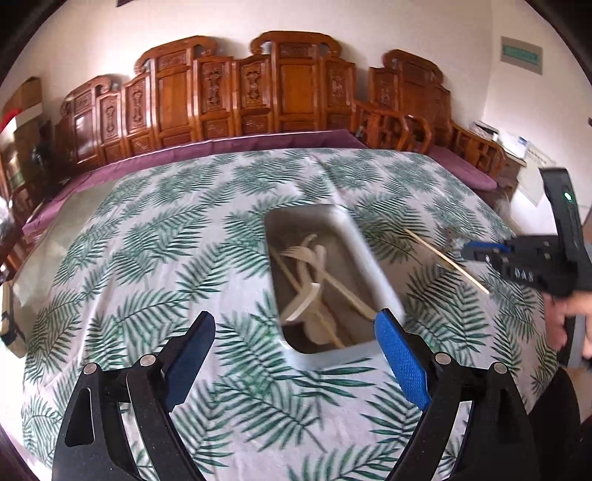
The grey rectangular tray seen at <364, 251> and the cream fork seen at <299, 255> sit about eight centimetres from each other.
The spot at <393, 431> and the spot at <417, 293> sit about nineteen centimetres from each other.
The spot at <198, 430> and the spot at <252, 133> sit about one hundred twenty-nine centimetres from each other.
